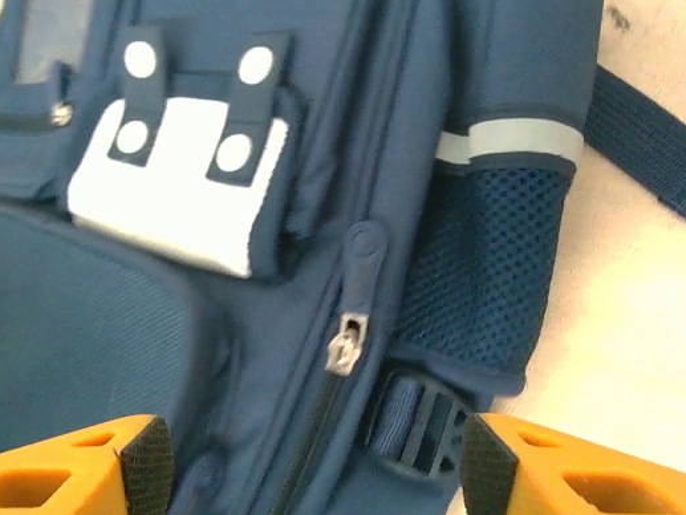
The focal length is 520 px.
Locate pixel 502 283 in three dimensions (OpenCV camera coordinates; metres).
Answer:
(0.048, 0.008, 0.160)

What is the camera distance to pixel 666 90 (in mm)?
200

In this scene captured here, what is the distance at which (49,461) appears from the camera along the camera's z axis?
0.071m

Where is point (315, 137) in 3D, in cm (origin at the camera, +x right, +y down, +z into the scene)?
(-1.0, -4.2, 18.2)

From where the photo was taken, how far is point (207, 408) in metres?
0.175

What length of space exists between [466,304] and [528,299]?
2.0cm

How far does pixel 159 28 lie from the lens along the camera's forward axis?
0.224 metres

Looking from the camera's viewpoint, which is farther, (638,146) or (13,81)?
(13,81)

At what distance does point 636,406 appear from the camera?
19.4cm

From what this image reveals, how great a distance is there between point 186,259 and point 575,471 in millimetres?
161

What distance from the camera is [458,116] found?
18.0cm

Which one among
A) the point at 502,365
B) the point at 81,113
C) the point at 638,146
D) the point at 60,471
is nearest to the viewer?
the point at 60,471

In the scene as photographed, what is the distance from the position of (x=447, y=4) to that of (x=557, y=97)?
49mm

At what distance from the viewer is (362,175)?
0.173 m

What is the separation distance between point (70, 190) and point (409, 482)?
191mm

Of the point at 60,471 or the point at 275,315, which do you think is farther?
the point at 275,315

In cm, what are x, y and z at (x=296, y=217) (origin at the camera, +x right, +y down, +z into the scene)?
(-1.6, -1.4, 17.9)

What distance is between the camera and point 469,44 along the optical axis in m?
0.170

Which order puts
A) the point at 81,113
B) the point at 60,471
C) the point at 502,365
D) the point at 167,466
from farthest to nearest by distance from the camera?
the point at 81,113 → the point at 502,365 → the point at 167,466 → the point at 60,471

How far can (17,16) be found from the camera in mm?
299

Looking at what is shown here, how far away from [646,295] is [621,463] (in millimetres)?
143

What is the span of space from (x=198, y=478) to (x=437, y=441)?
7.9 cm

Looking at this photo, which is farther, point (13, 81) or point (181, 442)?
point (13, 81)
